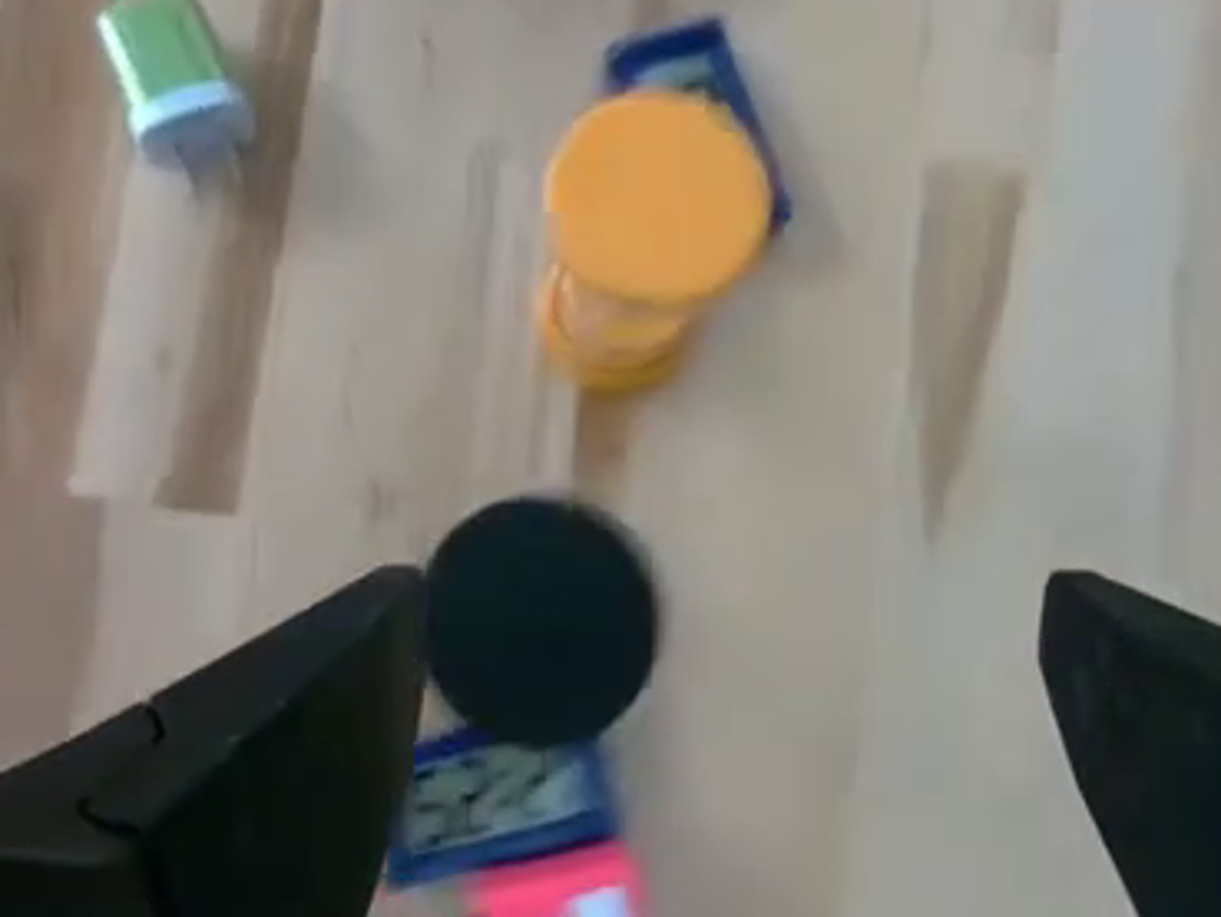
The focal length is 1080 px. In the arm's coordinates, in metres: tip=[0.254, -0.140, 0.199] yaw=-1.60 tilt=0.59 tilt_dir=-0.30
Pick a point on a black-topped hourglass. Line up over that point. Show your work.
Black-topped hourglass: at (544, 610)
Spot straight below the gripper: (601, 656)
Error right in the image ≈ -0.011 m
Error up in the image ≈ 0.008 m
Image right, in the arm's axes = (cos(yaw), sin(yaw)) = (cos(-1.60), sin(-1.60)) = (-0.029, -1.000)
Image up, in the arm's axes = (-sin(yaw), cos(yaw)) = (1.000, -0.029)
Move = error right × image right + error up × image up = -0.011 × (-0.029, -1.000) + 0.008 × (1.000, -0.029) = (0.008, 0.011) m
Goal = tip + move = (0.254, -0.140) + (0.008, 0.011) = (0.262, -0.129) m
Distance to move = √(0.008² + 0.011²) = 0.014 m
Lined up to begin with (within 0.02 m)? 0.014 < 0.02, so yes
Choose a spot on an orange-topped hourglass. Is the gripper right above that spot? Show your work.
Orange-topped hourglass: at (653, 200)
Spot straight below the gripper: (601, 656)
Error right in the image ≈ 0.008 m
Error up in the image ≈ 0.087 m
Image right, in the arm's axes = (cos(yaw), sin(yaw)) = (cos(-1.60), sin(-1.60)) = (-0.029, -1.000)
Image up, in the arm's axes = (-sin(yaw), cos(yaw)) = (1.000, -0.029)
Move = error right × image right + error up × image up = 0.008 × (-0.029, -1.000) + 0.087 × (1.000, -0.029) = (0.087, -0.011) m
Goal = tip + move = (0.254, -0.140) + (0.087, -0.011) = (0.341, -0.151) m
Distance to move = √(0.087² + (-0.011)²) = 0.088 m
Lined up (within 0.02 m)? 0.088 ≥ 0.02, so no
